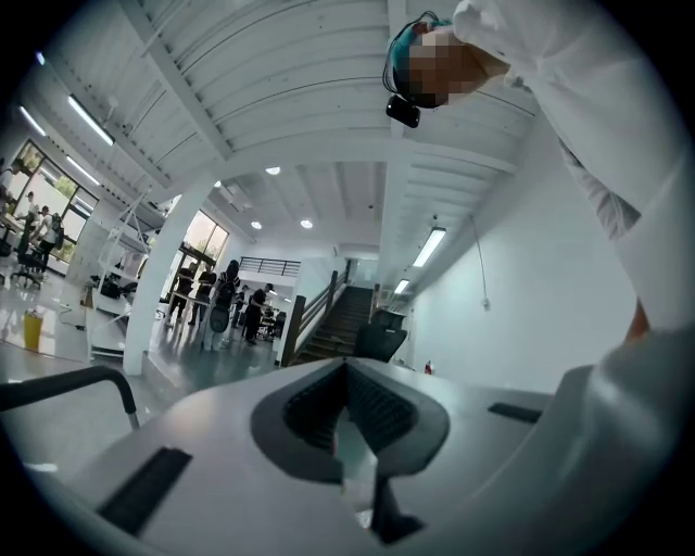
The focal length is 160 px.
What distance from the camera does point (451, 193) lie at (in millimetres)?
1709

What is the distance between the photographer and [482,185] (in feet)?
4.74

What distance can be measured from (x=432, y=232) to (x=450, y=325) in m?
1.52

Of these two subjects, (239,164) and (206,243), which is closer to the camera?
(239,164)

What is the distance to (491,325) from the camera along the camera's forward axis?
4.621 feet

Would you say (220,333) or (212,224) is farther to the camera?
(212,224)

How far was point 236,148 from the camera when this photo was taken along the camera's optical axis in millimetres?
1433

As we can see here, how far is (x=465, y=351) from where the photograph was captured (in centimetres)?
180.5

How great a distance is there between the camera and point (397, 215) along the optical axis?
2095 millimetres

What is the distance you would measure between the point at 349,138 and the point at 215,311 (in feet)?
9.38

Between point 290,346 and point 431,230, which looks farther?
point 290,346

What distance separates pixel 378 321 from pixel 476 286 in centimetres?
149.2

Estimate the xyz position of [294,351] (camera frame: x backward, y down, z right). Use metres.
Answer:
(-2.733, 1.309, -0.959)

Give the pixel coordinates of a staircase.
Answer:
[337,320]

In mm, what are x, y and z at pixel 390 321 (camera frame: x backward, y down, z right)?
(-1360, 373, 362)

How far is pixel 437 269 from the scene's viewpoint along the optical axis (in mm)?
3224

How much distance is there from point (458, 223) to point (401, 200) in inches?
43.38

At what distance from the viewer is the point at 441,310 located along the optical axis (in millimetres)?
2784
